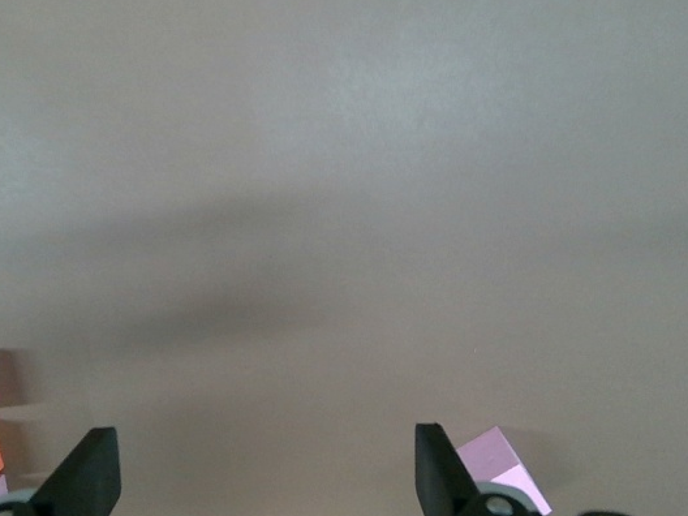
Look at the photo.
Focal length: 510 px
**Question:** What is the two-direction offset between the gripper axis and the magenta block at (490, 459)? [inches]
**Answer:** Aligning the claw with the magenta block at (490, 459) in the gripper frame takes 7.7 in to the right and 7.1 in down.

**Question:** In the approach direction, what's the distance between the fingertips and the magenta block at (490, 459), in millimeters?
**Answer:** Roughly 296 mm ahead of the tips.

